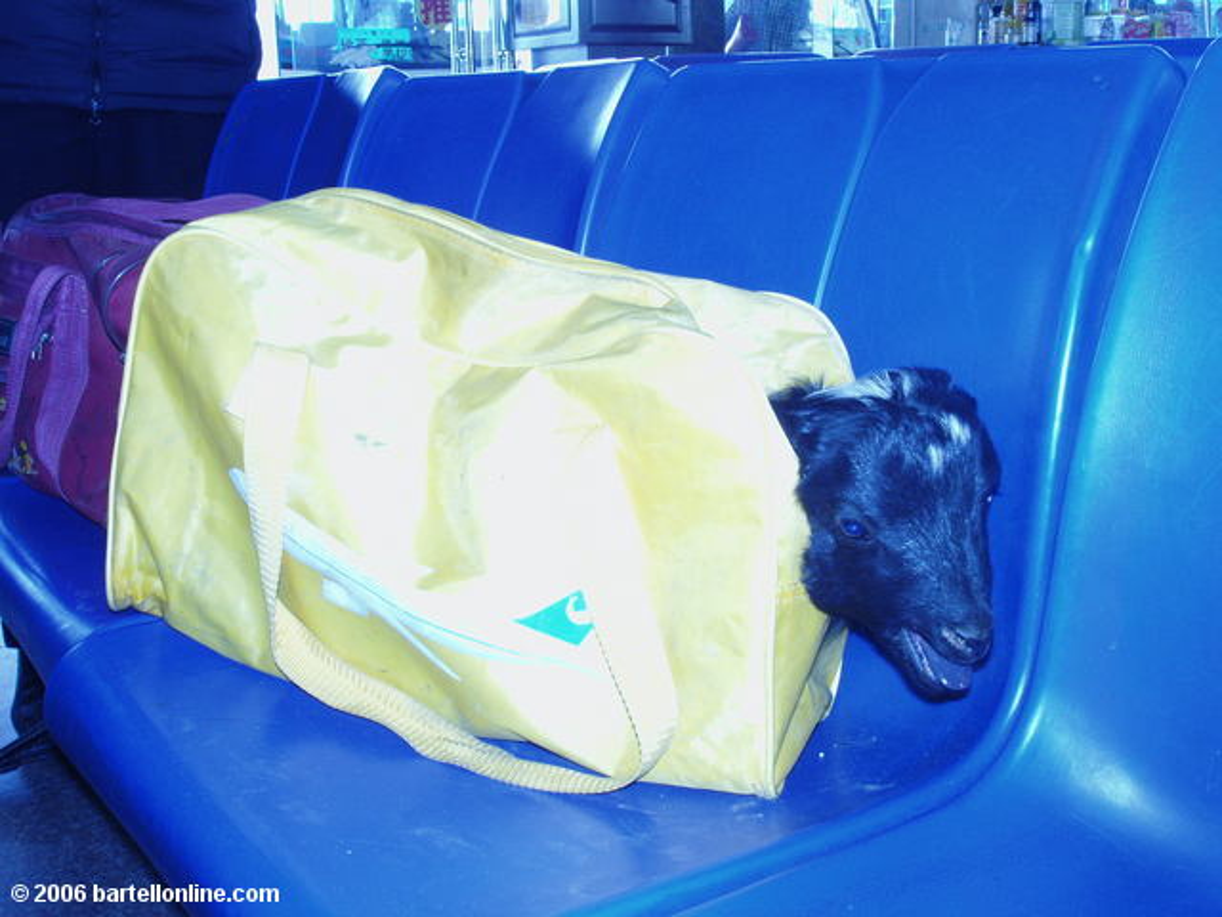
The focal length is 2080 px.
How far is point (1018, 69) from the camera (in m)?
1.303
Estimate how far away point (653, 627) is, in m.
1.154
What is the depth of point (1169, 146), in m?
1.179
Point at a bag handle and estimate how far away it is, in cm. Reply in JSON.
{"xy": [388, 700], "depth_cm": 123.2}
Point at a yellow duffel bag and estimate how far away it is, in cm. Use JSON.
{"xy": [480, 493], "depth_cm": 117.4}
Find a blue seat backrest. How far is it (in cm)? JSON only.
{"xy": [1005, 266], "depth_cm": 124.3}
